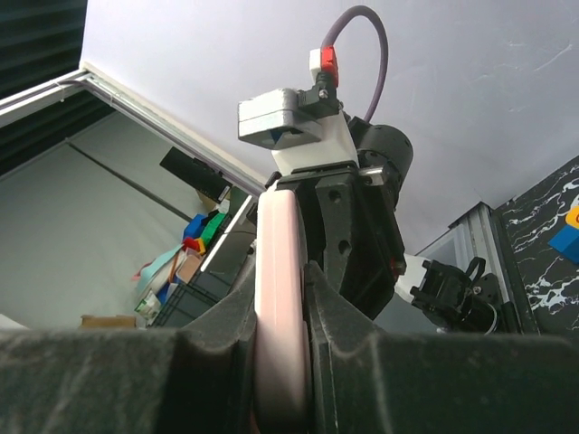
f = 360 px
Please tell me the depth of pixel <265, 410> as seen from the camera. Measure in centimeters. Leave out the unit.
7
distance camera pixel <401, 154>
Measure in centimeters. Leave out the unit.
30
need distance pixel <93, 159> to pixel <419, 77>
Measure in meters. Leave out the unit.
3.39
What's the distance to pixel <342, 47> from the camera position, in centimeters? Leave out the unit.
66
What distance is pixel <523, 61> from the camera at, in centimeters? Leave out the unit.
59
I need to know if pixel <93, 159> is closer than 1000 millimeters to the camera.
no
